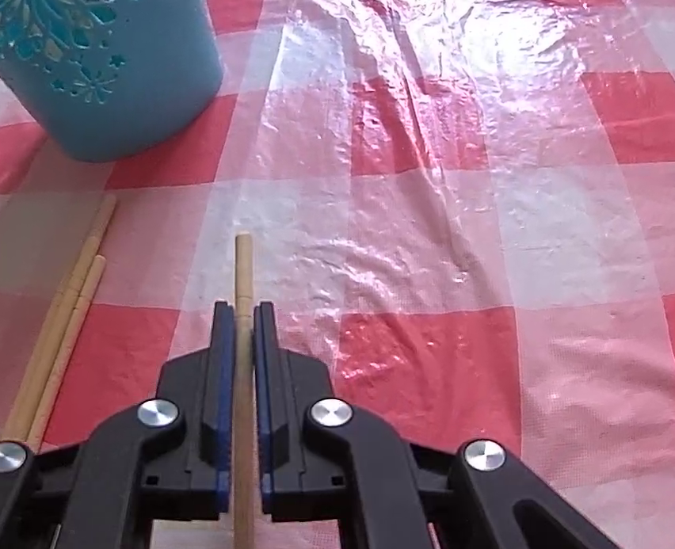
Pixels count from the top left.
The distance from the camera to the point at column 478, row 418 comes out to 12.9cm.
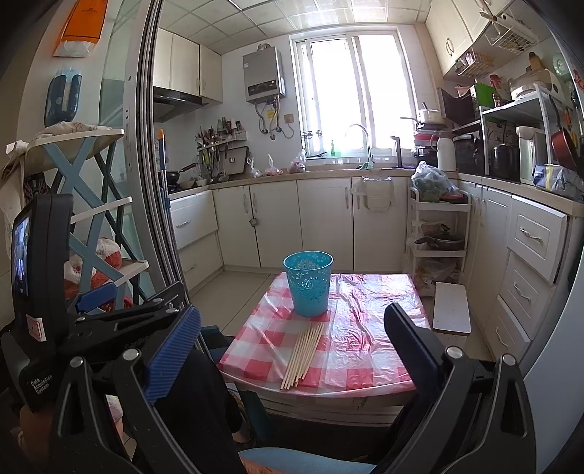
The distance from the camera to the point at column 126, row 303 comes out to 43.2cm.
